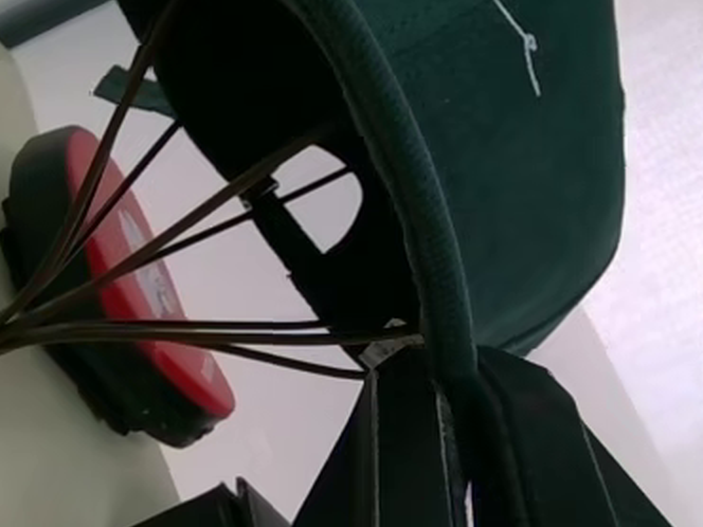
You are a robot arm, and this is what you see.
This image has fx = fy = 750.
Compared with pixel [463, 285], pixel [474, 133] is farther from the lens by 0.048 m.
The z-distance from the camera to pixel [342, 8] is 0.085 m.
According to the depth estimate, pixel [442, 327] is 0.085 m from the camera.
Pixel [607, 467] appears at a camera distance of 0.069 m.
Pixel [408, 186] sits 0.086 m from the camera.
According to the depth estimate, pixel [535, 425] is 0.073 m from the camera.
